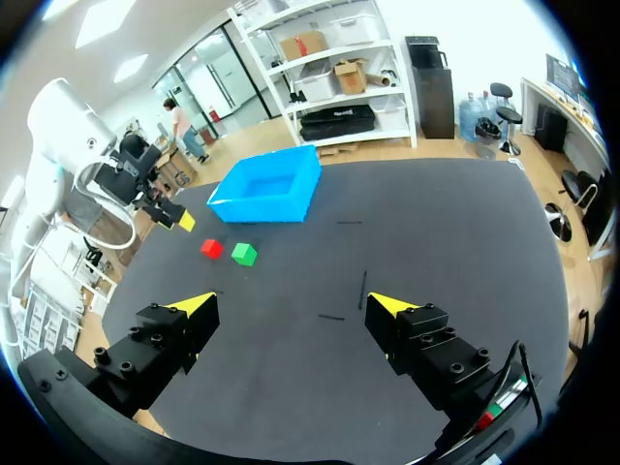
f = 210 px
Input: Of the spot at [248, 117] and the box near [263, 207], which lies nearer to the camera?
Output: The box near [263, 207] is closer to the camera.
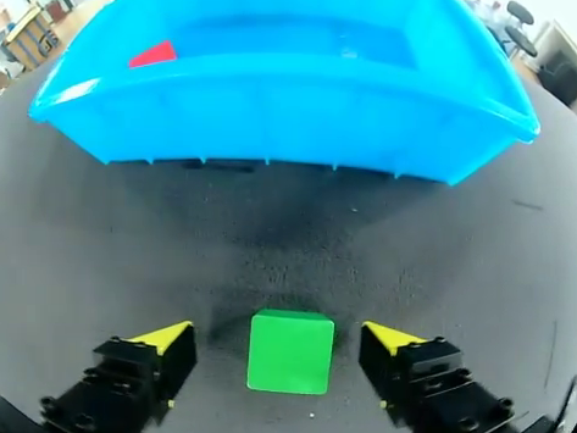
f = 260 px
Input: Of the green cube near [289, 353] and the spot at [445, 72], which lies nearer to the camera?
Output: The green cube near [289, 353] is closer to the camera.
